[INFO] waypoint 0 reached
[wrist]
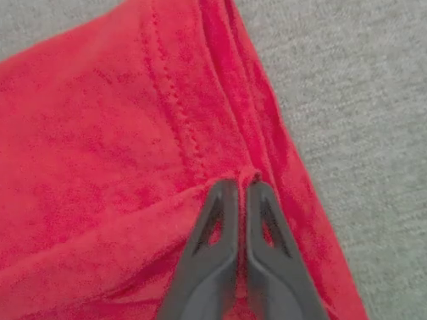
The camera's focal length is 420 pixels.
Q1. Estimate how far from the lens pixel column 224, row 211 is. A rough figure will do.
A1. In this image, the depth of pixel column 224, row 211 is roughly 4 inches.

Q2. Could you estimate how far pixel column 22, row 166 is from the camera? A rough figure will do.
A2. Pixel column 22, row 166 is at a depth of 5 inches.

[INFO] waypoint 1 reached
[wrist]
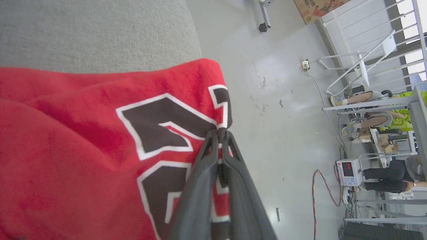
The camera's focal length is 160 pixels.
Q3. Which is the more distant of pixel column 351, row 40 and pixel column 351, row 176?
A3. Given pixel column 351, row 40 and pixel column 351, row 176, the farther one from the lens is pixel column 351, row 40.

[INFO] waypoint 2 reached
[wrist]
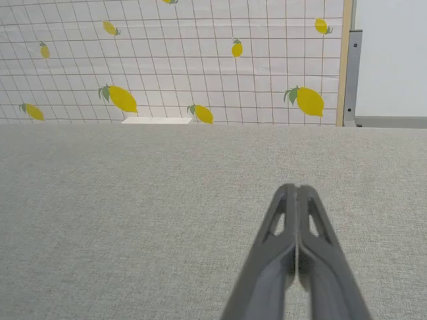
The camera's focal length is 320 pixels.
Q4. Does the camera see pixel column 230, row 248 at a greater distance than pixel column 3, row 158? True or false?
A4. false

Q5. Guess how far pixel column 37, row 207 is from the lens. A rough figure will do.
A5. The distance from the camera to pixel column 37, row 207 is 14 inches.

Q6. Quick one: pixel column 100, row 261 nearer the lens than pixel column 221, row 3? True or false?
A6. true

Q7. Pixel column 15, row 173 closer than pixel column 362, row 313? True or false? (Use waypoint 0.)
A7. false

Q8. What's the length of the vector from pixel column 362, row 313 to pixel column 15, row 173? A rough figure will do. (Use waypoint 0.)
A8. In the real scene, pixel column 362, row 313 and pixel column 15, row 173 are separated by 4 inches, point to point.

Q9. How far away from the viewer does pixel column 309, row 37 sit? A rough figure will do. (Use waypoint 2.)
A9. Relative to the camera, pixel column 309, row 37 sits at a depth of 33 inches.

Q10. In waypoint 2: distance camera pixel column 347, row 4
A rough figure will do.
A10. The estimated depth of pixel column 347, row 4 from the camera is 30 inches.

